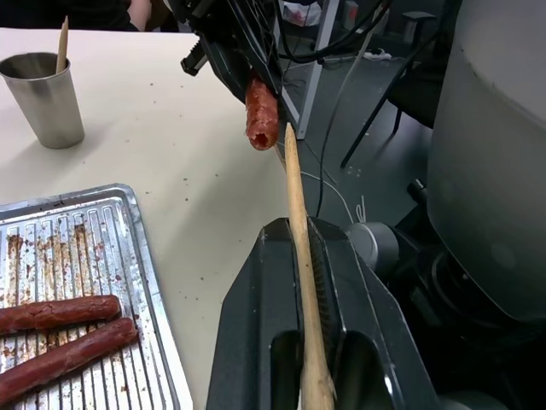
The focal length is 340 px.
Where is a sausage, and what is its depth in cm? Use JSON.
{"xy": [48, 366], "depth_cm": 20.5}
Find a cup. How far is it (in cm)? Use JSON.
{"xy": [44, 94], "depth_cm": 35.1}
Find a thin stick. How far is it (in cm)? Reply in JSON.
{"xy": [317, 386], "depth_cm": 6.0}
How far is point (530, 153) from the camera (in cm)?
18.2
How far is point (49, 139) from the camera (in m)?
0.383
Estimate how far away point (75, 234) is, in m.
0.306
